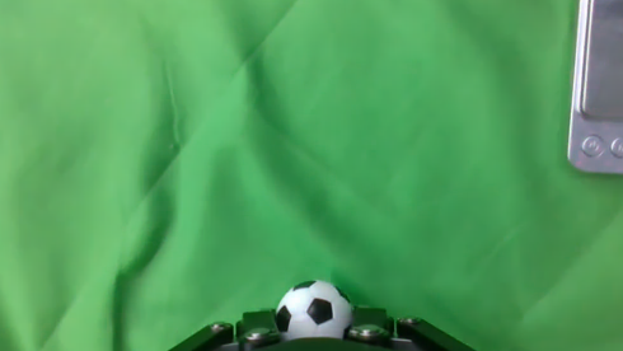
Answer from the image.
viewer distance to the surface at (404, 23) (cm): 26.7
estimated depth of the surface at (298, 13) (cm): 27.1
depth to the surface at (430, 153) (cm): 27.2
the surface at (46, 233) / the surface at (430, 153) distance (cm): 19.5
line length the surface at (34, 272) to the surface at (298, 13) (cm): 18.5
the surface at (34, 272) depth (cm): 29.6
